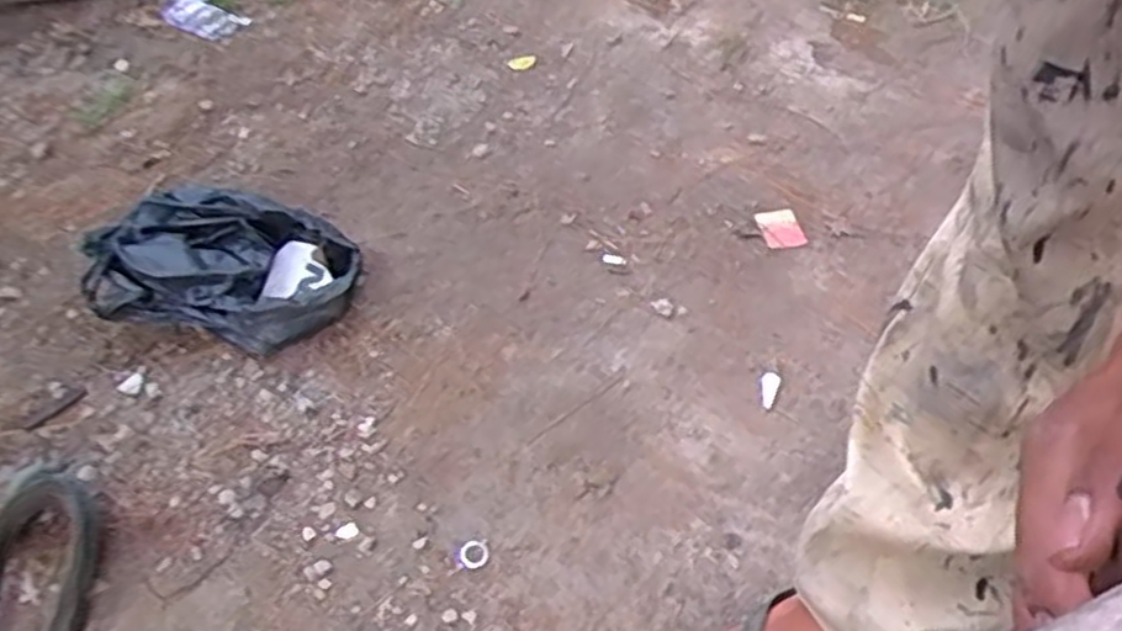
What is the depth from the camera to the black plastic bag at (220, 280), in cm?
101.2
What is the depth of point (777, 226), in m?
1.08
